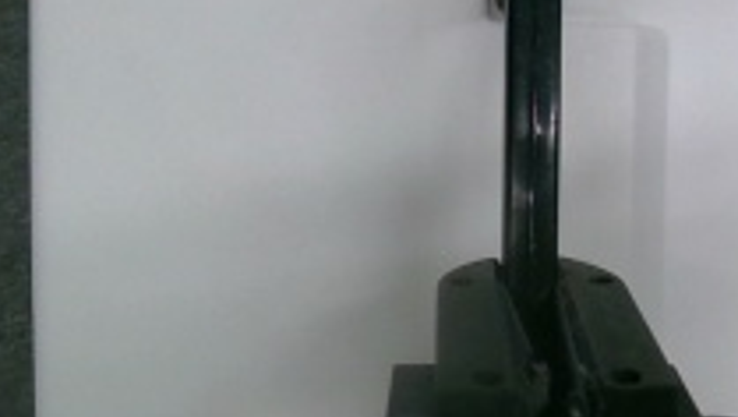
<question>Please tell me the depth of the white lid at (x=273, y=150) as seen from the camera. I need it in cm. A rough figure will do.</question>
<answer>19 cm</answer>
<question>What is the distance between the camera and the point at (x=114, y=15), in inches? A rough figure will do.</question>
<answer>7 in</answer>
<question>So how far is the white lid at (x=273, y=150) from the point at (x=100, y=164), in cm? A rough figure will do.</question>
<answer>4 cm</answer>
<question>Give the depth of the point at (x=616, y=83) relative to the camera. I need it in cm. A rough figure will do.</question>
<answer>19 cm</answer>
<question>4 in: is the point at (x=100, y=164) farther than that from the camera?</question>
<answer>Yes</answer>
